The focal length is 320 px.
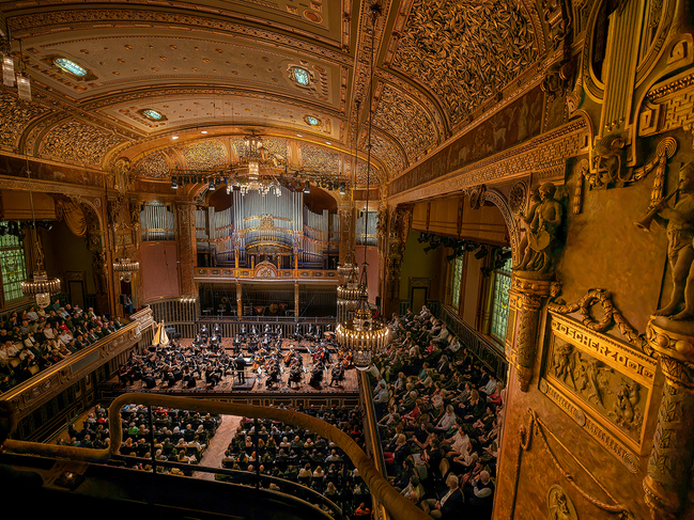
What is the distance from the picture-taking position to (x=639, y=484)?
206cm

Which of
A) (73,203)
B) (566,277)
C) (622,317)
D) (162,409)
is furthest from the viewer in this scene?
(73,203)

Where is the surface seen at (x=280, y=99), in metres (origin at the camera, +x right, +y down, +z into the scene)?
(-1.62, -3.94, 7.97)

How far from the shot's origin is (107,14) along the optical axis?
4.81 meters

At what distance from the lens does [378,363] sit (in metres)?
10.3

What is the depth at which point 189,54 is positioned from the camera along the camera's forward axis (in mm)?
6273

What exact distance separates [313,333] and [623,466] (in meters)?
14.8

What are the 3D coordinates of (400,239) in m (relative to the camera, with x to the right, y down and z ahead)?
(1.98, -0.75, 11.88)

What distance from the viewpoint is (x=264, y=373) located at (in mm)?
12055

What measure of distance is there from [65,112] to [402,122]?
29.0ft

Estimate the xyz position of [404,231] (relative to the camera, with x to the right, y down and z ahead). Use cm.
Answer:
(212, -105, 1179)

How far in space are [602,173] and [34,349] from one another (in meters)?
13.2

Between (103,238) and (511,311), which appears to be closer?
(511,311)

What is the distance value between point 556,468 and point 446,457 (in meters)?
3.25

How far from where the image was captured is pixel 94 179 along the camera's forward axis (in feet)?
40.1

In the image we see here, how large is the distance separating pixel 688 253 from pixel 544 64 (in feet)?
6.83

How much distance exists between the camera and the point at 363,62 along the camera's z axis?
5389mm

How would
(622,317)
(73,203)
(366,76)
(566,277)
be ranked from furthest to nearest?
(73,203)
(366,76)
(566,277)
(622,317)

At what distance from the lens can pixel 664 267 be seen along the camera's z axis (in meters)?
1.94

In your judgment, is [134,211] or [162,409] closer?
[162,409]

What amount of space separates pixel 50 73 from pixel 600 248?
9785mm

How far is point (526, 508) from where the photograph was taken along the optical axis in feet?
10.3

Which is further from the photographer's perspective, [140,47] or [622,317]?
[140,47]
